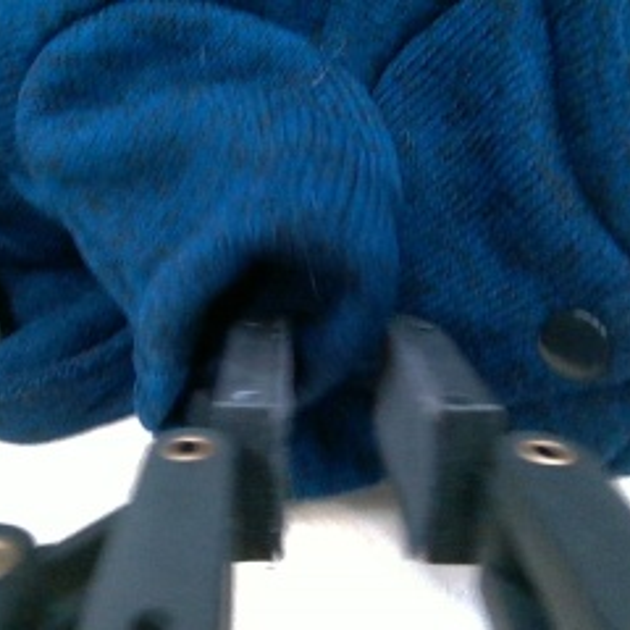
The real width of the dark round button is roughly 1.3 centimetres.
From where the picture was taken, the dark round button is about 10.1 centimetres away.
